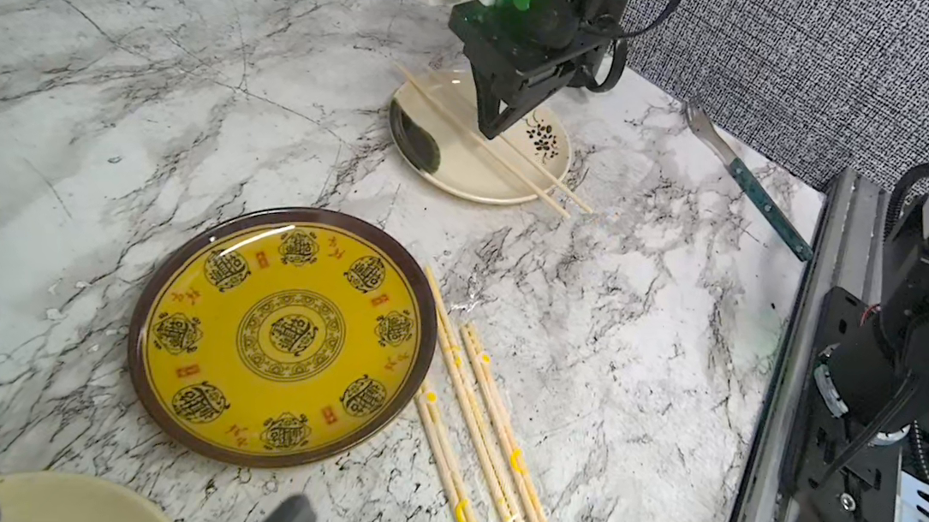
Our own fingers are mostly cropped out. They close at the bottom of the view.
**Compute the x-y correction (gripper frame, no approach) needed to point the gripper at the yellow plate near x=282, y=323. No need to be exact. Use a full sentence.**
To center the yellow plate near x=282, y=323 on the tool axis, the gripper moves 14 cm to the left and 11 cm down.

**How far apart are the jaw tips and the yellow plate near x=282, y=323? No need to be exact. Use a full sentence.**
The distance separating the yellow plate near x=282, y=323 from the fingertips is 26 cm.

